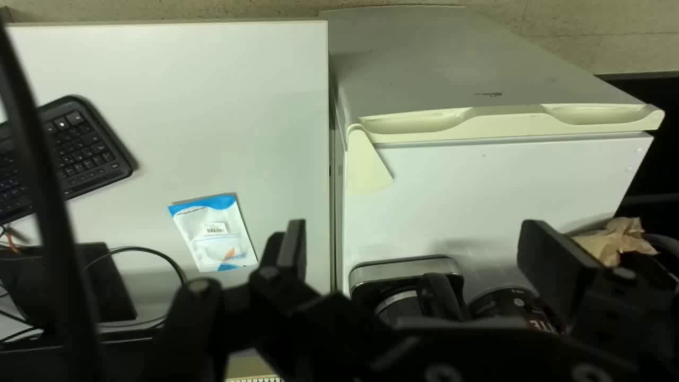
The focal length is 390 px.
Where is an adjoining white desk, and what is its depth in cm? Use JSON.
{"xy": [212, 106], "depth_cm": 68.6}
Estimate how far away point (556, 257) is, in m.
0.135
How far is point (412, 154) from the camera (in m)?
0.602
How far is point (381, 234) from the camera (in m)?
0.691
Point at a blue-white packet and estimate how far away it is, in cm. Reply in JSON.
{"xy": [217, 236], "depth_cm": 85.7}
